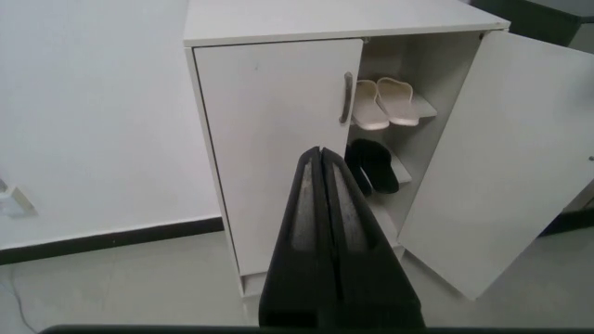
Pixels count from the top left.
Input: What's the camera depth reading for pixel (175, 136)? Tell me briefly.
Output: The depth is 0.686 m.
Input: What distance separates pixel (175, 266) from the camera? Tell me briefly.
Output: I'd say 0.848 m.
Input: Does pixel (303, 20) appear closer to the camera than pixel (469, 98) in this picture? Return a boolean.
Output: True
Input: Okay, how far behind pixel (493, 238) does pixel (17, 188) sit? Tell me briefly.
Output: Pixel (17, 188) sits 0.131 m further back.
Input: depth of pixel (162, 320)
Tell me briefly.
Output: It's 0.737 m away.
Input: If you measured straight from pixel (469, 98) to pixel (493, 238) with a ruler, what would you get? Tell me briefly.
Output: ~0.265 m
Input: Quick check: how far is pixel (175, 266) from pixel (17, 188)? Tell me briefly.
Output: I get 0.409 m.
